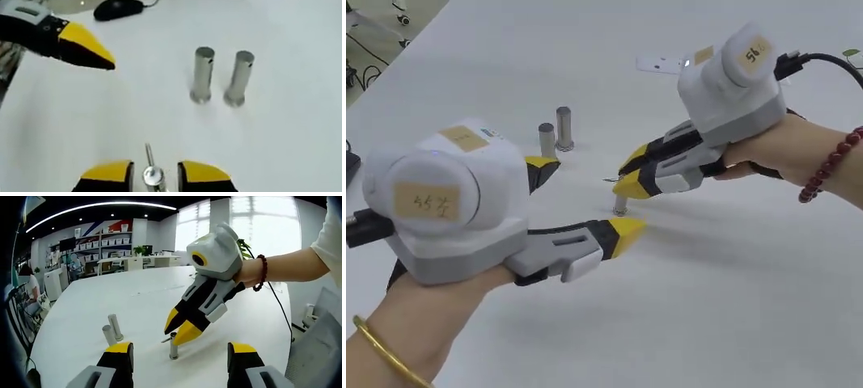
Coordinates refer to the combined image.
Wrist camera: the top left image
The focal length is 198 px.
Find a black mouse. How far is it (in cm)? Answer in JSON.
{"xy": [119, 7], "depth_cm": 39.7}
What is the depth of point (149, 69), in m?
0.275
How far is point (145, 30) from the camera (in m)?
0.356
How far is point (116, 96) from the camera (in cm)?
24.3
